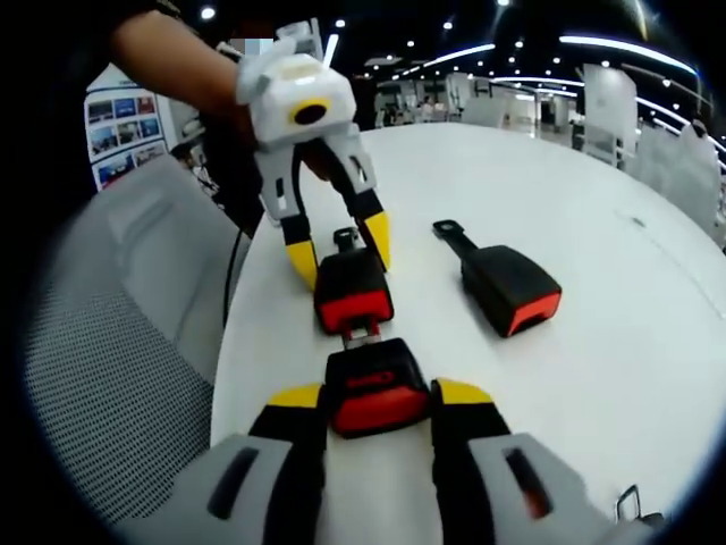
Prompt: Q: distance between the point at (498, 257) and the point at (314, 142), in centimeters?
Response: approximately 17 cm

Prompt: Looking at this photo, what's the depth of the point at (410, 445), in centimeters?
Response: approximately 10 cm

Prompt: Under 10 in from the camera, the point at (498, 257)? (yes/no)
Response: yes

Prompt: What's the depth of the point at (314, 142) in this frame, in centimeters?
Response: approximately 17 cm

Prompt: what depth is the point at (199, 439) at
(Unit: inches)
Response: approximately 4 in

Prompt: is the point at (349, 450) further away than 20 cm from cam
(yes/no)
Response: no

